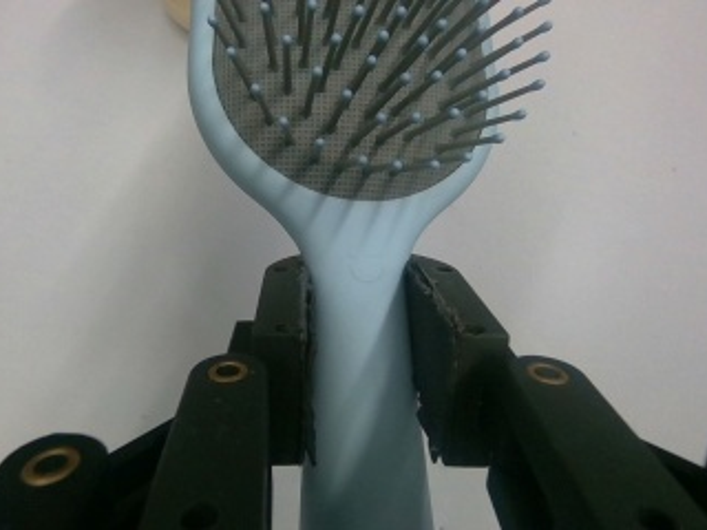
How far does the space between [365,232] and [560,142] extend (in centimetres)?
18.3

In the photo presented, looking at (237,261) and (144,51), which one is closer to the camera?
(237,261)

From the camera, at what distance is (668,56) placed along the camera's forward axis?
0.256 metres

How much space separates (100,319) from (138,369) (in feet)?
0.100

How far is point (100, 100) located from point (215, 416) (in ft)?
0.809

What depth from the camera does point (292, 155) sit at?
9.0 centimetres

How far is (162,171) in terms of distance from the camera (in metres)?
0.232

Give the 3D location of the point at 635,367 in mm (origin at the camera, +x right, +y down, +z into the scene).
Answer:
(114, 42, 204)

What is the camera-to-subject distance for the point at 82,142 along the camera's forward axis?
23.9 centimetres

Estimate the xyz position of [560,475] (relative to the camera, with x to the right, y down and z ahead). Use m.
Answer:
(0.023, 0.023, 0.055)

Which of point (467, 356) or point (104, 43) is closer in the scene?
point (467, 356)

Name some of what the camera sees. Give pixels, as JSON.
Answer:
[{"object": "pale blue hairbrush", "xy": [367, 122]}]

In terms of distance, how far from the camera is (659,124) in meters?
0.242

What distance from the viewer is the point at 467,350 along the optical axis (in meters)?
0.074

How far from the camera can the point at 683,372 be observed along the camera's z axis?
0.669ft

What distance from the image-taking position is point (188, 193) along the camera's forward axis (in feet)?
0.748

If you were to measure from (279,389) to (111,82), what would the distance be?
0.245 metres

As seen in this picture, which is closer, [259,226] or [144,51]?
[259,226]
